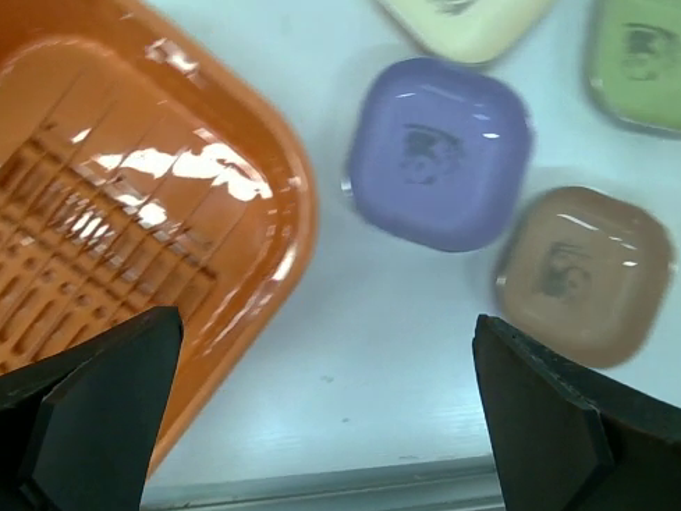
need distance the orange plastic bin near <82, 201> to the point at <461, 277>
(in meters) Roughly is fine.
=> approx. 0.31m
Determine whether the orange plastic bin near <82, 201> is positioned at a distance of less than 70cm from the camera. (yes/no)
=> yes
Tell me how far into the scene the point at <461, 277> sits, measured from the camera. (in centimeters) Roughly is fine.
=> approx. 47cm
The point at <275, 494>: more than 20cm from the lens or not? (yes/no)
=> yes
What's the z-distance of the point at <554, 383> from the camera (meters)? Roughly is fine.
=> approx. 0.09m
